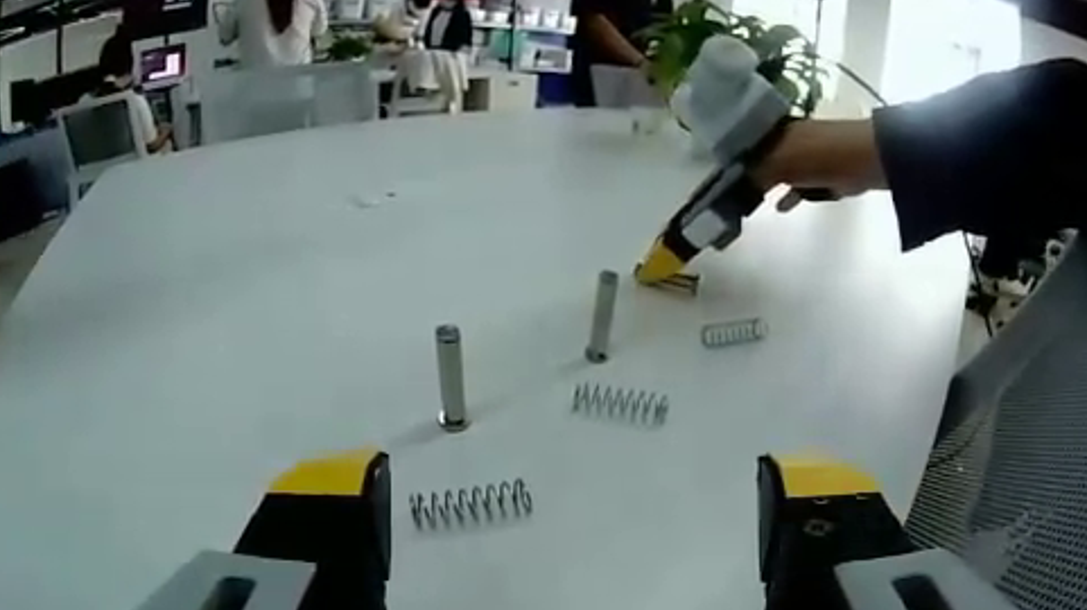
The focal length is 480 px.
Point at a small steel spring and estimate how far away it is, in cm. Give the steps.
Location: (645, 407)
Edges: (572, 394), (668, 412)
Size in pixels = sqrt((668 - 572)**2 + (412 - 394)**2) = 98 px
Real size ~ 5.8 cm
Distance = focal length * real size / size in pixels = 480 * 5.8 / 98 = 28.4 cm
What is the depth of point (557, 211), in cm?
58.3
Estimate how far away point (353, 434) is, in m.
0.222
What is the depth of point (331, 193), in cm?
59.0
